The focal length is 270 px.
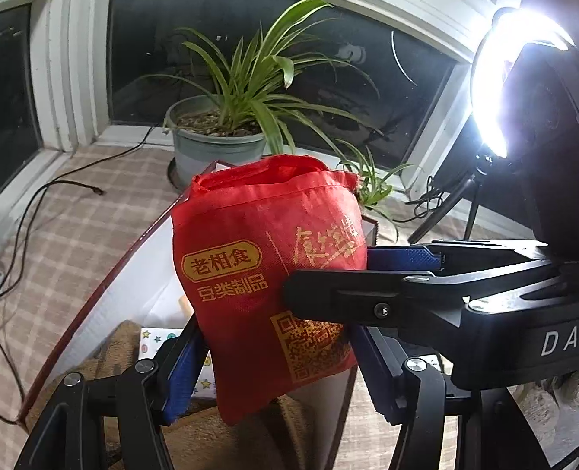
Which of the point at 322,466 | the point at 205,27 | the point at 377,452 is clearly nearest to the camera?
the point at 322,466

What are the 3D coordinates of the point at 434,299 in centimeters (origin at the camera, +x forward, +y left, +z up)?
(6.8, -4.2, -1.8)

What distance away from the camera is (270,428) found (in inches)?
5.50

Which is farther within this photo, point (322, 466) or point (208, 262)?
point (322, 466)

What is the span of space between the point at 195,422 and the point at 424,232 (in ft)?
1.363

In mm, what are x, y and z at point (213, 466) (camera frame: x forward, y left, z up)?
(113, 46, -142)

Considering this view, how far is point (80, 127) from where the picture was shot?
359 millimetres

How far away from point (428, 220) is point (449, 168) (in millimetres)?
126

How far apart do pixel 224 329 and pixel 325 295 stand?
1.55 inches

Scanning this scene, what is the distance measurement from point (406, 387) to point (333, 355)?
0.127 ft

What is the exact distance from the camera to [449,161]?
429 mm

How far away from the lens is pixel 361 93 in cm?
40.2

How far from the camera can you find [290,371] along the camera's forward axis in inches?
3.77

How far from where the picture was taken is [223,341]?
0.092m

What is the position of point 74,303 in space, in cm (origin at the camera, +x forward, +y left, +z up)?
(21.4, 23.3, -7.2)

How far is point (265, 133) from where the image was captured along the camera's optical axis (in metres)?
0.241

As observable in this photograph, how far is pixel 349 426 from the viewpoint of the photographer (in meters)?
0.207

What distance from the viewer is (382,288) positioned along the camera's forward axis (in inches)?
3.05

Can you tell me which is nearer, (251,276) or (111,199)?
(251,276)

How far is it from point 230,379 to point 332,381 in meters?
0.092

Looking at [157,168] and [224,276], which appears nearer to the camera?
[224,276]

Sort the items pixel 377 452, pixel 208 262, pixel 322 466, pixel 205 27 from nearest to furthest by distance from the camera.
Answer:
pixel 208 262, pixel 322 466, pixel 377 452, pixel 205 27
